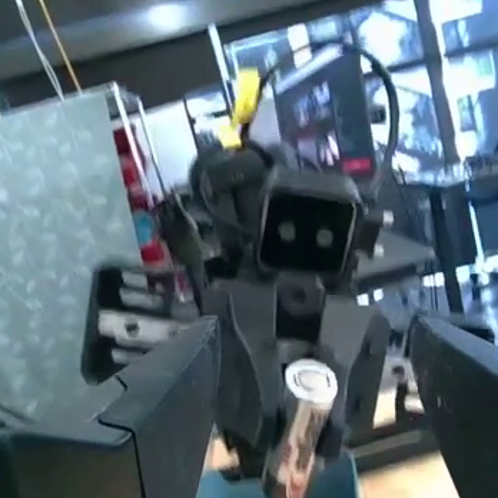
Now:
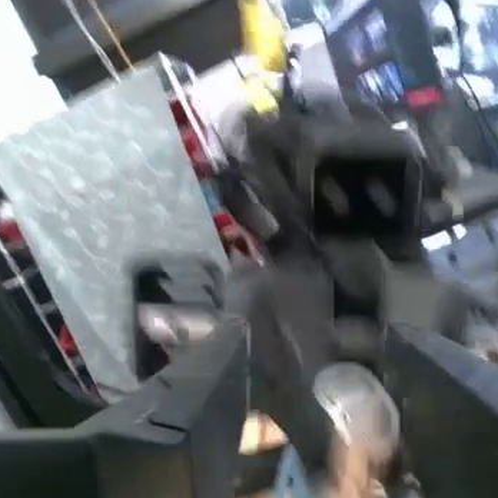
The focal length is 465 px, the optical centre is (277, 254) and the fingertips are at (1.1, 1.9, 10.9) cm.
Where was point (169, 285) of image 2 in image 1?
[124, 292]
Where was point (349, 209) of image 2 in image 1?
[295, 240]
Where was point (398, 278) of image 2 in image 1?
[335, 310]
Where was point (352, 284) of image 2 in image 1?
[295, 310]
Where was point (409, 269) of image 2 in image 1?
[345, 304]
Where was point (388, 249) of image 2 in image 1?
[327, 284]
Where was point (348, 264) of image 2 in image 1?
[291, 292]
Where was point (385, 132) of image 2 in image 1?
[332, 179]
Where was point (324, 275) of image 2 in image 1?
[270, 299]
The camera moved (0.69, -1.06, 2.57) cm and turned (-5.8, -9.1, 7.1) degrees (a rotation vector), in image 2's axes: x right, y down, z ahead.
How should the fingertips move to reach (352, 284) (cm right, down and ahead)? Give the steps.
Same point in image 1: (295, 310)
Lens distortion: small
Without the rotation = (295, 310) rotated by (5.8, 9.1, -7.1) degrees = (374, 256)
Disparity in y = 256 − 284 = -28 px
Pixels from centre = 256 − 254 = 2 px
Depth = (focal length × move down − pixels from centre × move ahead) / disparity = (465 × (-1.06) − 2 × 2.57) / (-28) = (-492.9 − 5.14) / (-28) = -498.04 / (-28) = 17.8 cm
Right of the camera = (x − centre x) × depth / focal length = (352 − 277) × 17.8 / 465 = 2.9 cm
Down from the camera = (y − centre y) × depth / focal length = (284 − 254) × 17.8 / 465 = 1.1 cm
Offset = (right, down, depth) − fingertips = (2.9, 1.1, 17.8) − (1.1, 1.9, 10.9) = (1.8, -0.8, 6.9) cm
Would closing now pinch that exact spot? no
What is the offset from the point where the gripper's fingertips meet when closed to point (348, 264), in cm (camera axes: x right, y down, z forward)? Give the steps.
Same point in image 1: (291, 292)
Lens distortion: small
Without the rotation = (291, 292) rotated by (5.8, 9.1, -7.1) degrees = (367, 238)
Disparity in y = 238 − 264 = -26 px
Pixels from centre = 238 − 254 = -16 px
Depth = (focal length × move down − pixels from centre × move ahead) / disparity = (465 × (-1.06) − (-16) × 2.57) / (-26) = (-492.9 − (-41.12)) / (-26) = -451.78 / (-26) = 17.4 cm
Right of the camera = (x − centre x) × depth / focal length = (348 − 277) × 17.4 / 465 = 2.7 cm
Down from the camera = (y − centre y) × depth / focal length = (264 − 254) × 17.4 / 465 = 0.4 cm
Offset = (right, down, depth) − fingertips = (2.7, 0.4, 17.4) − (1.1, 1.9, 10.9) = (1.6, -1.5, 6.5) cm
Would closing now pinch that exact spot? no
